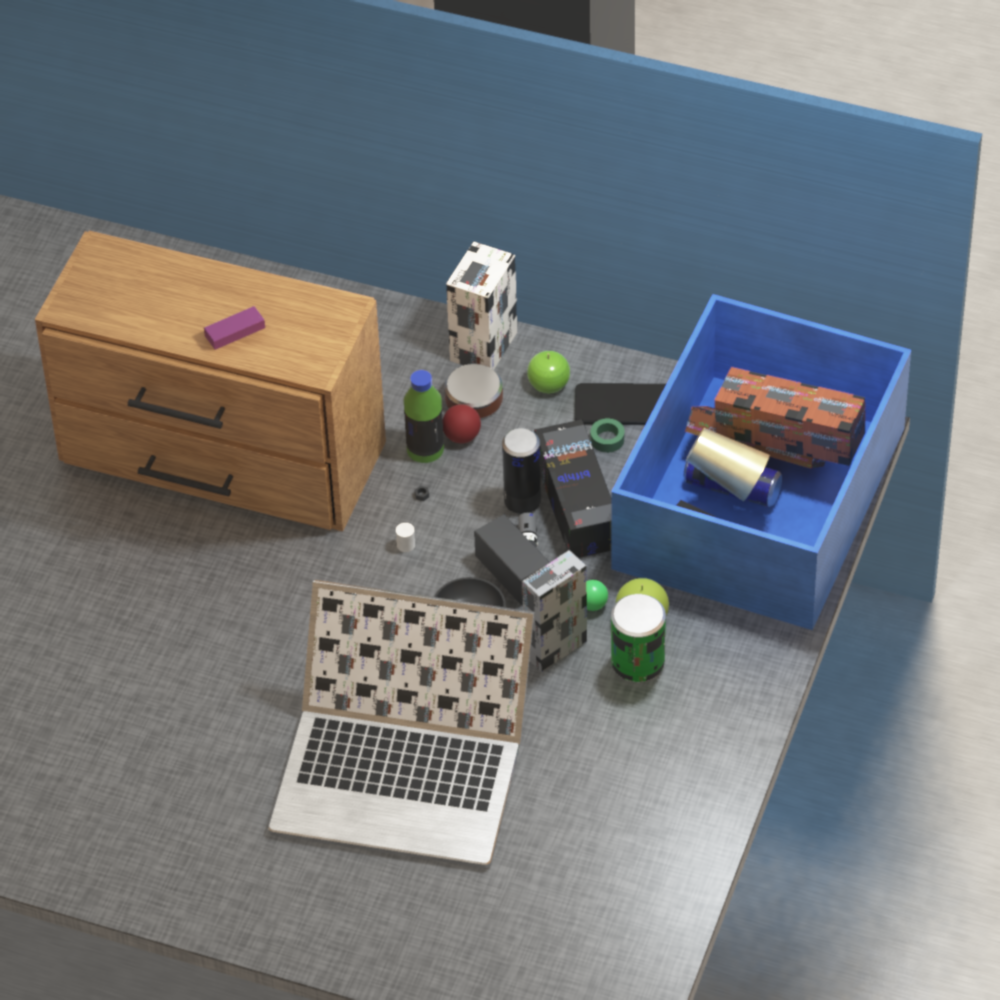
Given 300 cm, is the bottle at pixel (423, 419) nearer the camera than that?
=> no
does the camera sit more than 300 cm from the block at pixel (234, 327)
=> yes
I want to know how far the can at pixel (474, 389) is from the camera. Use cm. Tell me briefly.
=> Depth: 552 cm.
What's the camera depth reading for the ball at pixel (461, 423) in cm? Tell me briefly.
=> 546 cm or so.
How much distance separates the camera from the point at (681, 416) in cm? Tell me briefly.
=> Maybe 545 cm.
what is distance of the point at (579, 955) to the camera
Use cm. Answer in a sentence.
=> I'd say 493 cm.
